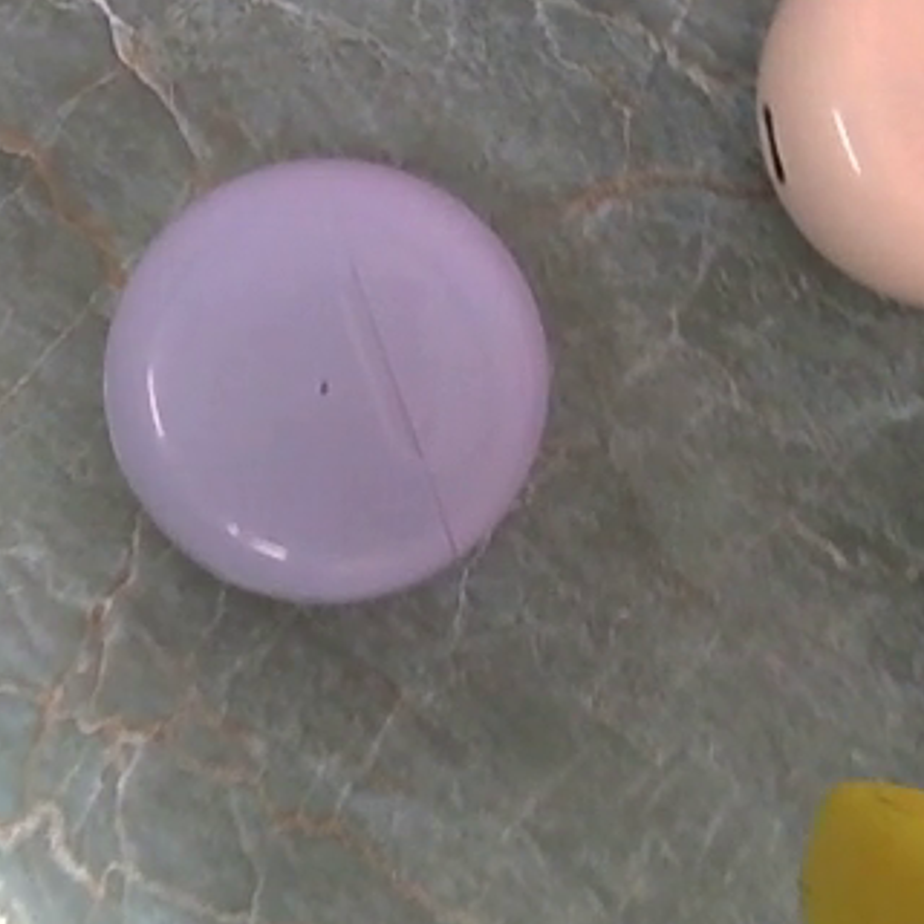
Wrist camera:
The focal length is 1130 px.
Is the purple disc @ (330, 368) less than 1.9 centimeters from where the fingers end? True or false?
False
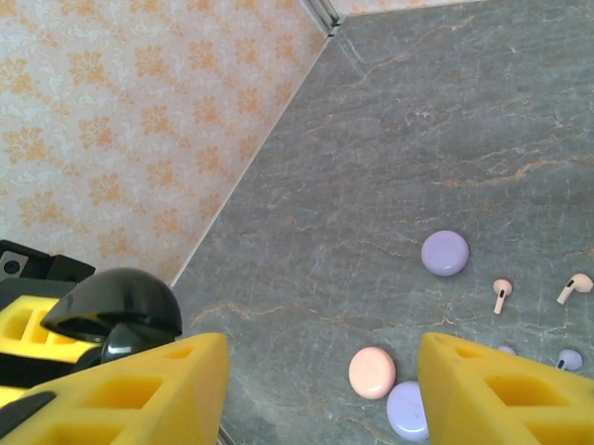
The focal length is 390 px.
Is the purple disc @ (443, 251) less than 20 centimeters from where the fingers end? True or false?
False
